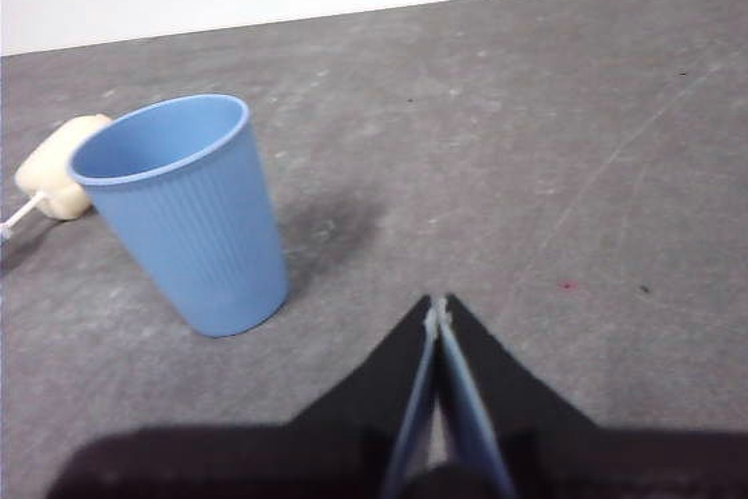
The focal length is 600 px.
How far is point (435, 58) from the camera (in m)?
0.597
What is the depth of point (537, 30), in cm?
61.2
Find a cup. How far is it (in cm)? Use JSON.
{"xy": [170, 174], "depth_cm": 24.5}
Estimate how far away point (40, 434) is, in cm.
28.3
